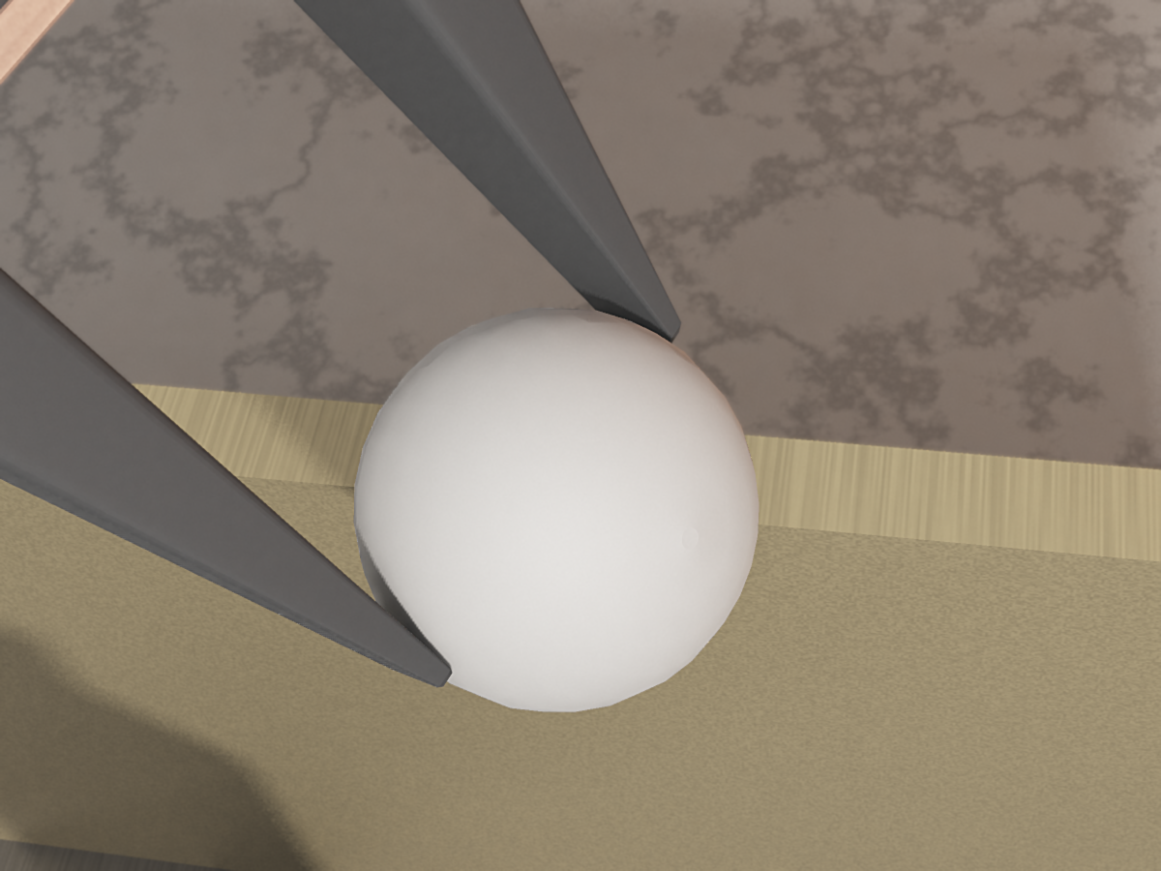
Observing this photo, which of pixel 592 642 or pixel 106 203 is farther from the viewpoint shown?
pixel 106 203

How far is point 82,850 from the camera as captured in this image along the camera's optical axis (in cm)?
58.2

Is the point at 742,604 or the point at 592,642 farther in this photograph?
the point at 742,604

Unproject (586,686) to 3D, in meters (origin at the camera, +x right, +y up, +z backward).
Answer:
(0.001, -0.039, -0.264)

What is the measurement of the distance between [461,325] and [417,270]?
8.3 centimetres

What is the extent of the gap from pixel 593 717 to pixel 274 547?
0.190 m

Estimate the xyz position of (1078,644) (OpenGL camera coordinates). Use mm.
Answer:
(100, -42, -344)

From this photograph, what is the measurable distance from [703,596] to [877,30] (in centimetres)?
157.9

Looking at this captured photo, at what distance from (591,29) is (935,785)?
1.472 meters

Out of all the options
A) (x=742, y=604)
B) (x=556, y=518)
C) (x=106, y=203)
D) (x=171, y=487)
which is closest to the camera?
(x=171, y=487)

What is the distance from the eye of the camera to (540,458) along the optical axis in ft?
0.825

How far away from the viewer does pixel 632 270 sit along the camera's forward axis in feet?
0.909

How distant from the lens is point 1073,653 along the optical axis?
34.8 centimetres

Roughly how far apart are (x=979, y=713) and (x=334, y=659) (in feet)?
0.497

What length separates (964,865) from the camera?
0.458 m

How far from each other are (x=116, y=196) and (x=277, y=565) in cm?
157.0

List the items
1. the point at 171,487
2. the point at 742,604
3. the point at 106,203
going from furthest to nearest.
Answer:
the point at 106,203
the point at 742,604
the point at 171,487

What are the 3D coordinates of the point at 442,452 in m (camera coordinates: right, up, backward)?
(-0.021, -0.003, -0.256)

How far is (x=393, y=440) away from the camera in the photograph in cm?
26.5

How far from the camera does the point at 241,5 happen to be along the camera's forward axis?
186.8 cm

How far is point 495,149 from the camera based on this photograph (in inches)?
10.36

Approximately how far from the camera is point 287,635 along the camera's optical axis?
1.326ft
